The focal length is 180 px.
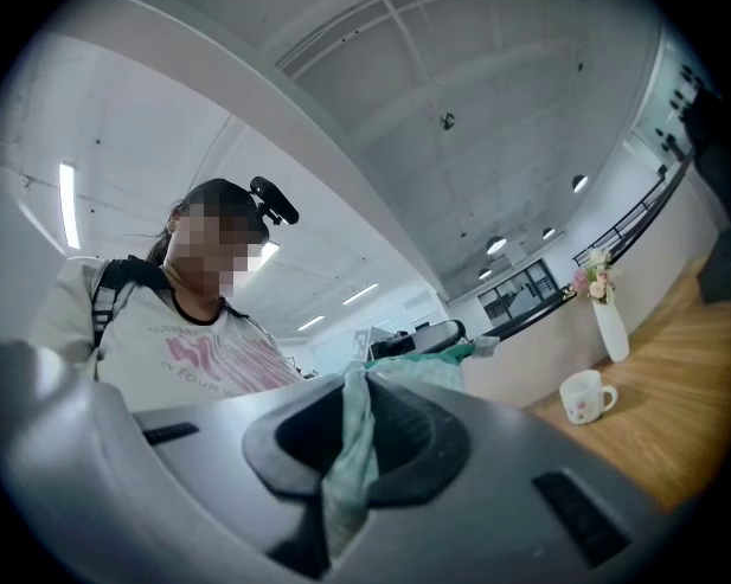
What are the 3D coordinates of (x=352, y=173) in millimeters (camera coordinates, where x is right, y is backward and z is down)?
(-81, -1019, -769)

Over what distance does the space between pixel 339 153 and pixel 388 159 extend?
6.067ft

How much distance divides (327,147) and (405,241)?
1.40 meters

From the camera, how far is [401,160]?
2308 mm

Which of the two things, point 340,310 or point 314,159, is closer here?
point 314,159

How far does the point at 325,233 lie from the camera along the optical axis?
3431 millimetres

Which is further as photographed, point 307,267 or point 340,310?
point 340,310

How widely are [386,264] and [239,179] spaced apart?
4185 millimetres

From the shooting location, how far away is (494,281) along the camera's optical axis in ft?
19.20

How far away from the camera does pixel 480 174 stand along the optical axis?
2808mm

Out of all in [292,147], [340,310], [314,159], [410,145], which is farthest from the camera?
[340,310]

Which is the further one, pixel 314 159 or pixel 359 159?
pixel 359 159

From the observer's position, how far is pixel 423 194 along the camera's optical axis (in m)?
3.00

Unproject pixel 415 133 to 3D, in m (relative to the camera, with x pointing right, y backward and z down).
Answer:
(0.729, -1.957, -2.240)

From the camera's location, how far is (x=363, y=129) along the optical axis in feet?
5.86

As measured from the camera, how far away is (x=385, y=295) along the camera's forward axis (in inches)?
229.69

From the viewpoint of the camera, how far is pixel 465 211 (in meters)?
3.63

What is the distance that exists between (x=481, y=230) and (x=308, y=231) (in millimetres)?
4610

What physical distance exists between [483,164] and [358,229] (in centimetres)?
287.2

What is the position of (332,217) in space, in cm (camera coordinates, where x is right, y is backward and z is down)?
(-61.7, -313.1, -139.5)

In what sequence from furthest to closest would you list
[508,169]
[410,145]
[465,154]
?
[508,169], [465,154], [410,145]

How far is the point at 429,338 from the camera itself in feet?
0.70

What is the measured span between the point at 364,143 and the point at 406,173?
2.973 feet
